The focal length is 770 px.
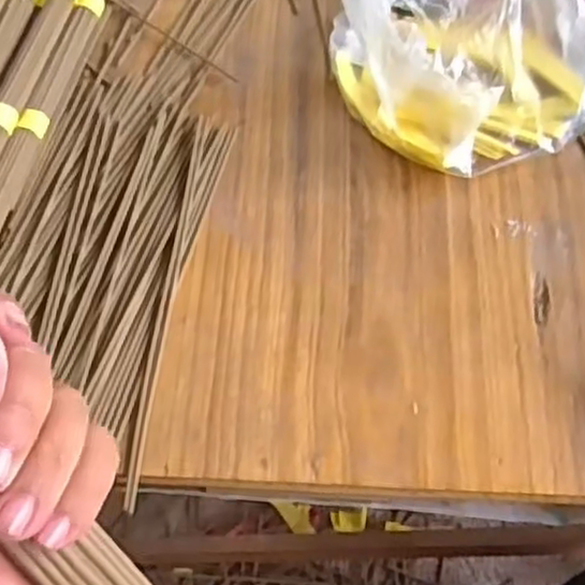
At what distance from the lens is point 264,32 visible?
0.698 m

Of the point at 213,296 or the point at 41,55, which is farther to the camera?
the point at 41,55

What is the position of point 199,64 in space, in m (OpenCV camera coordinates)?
(-0.079, -0.195, 0.673)

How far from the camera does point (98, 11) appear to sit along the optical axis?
70.1 cm

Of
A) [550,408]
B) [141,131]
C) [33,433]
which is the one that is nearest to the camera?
[33,433]

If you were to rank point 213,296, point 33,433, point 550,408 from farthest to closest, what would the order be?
point 213,296 → point 550,408 → point 33,433

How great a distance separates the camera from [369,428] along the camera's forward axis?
0.484 meters

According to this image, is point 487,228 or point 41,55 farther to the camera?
point 41,55

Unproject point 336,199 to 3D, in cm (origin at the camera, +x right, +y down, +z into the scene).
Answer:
(3.4, -7.1, 58.9)

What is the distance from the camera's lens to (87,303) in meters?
0.531

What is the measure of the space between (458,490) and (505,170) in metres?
0.266

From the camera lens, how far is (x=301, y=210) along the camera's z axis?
58.4cm

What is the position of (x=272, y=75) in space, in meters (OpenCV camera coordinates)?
(-0.017, -0.185, 0.666)

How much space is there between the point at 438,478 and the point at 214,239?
233 mm

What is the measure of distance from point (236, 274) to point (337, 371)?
0.345 feet

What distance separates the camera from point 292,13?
0.712m

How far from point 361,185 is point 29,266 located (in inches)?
9.79

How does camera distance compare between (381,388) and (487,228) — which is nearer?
(381,388)

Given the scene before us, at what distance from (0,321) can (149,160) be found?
15.63 inches

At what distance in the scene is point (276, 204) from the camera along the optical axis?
588 millimetres

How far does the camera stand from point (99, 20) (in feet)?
2.281

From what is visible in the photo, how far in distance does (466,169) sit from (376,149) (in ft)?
0.248

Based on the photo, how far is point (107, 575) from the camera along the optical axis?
240mm
